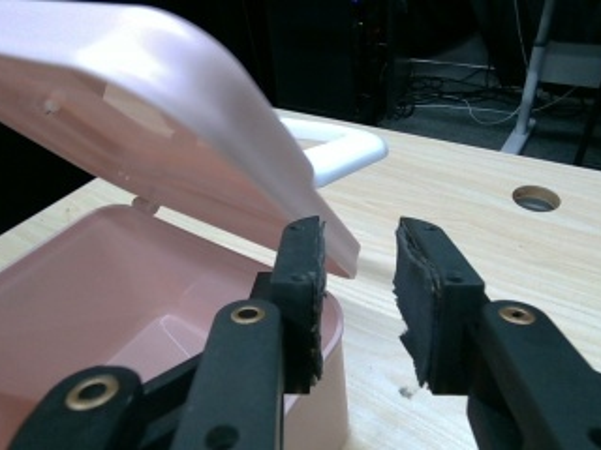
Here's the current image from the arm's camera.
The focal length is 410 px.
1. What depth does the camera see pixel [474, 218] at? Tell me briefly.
In camera coordinates, pixel [474, 218] has a depth of 16.9in.
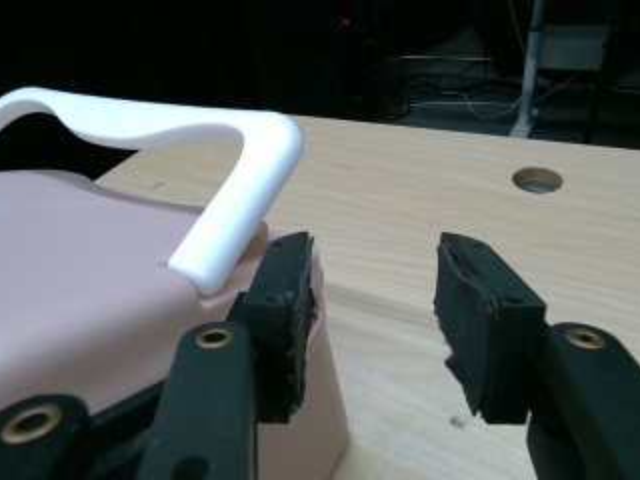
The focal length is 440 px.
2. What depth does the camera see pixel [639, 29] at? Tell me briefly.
In camera coordinates, pixel [639, 29] has a depth of 39.3in.
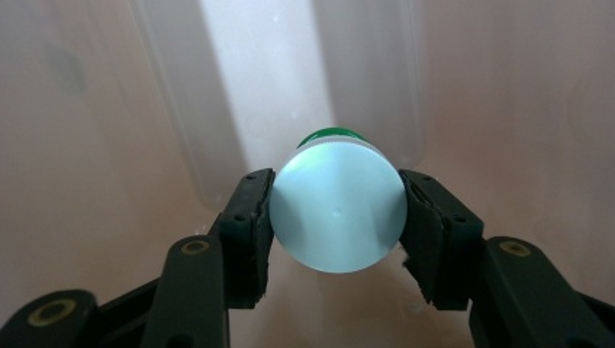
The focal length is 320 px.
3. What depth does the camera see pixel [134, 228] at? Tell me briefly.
In camera coordinates, pixel [134, 228] has a depth of 7.7in.
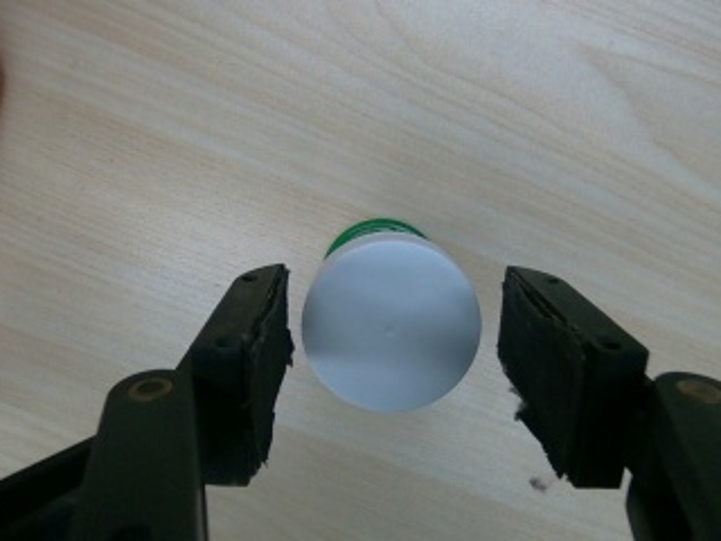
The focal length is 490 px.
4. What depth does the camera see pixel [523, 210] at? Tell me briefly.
In camera coordinates, pixel [523, 210] has a depth of 6.2in.
